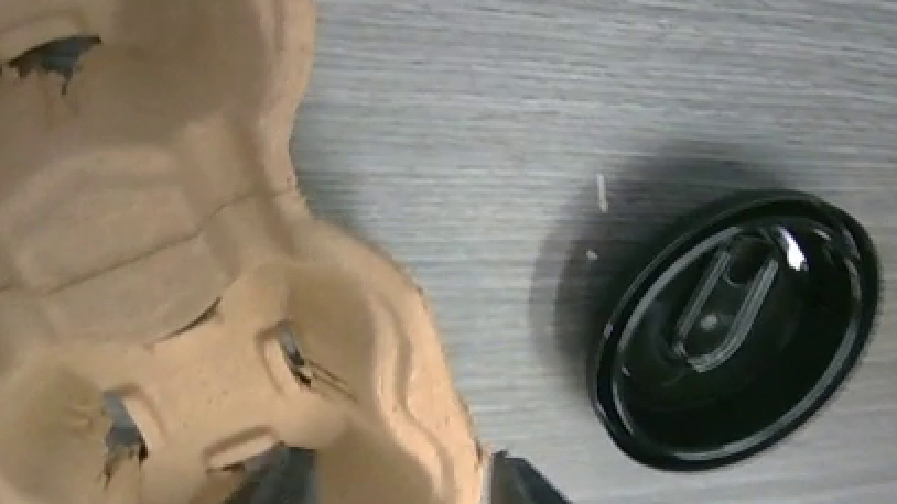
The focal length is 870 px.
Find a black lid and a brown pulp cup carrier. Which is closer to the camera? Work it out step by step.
Black lid: at (735, 335), depth ≈ 26.1 cm
Brown pulp cup carrier: at (98, 227), depth ≈ 15.4 cm
Depths: 15.4 < 26.1
Answer: brown pulp cup carrier
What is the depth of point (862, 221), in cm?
26.5
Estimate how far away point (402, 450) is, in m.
0.199
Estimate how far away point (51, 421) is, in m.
0.185
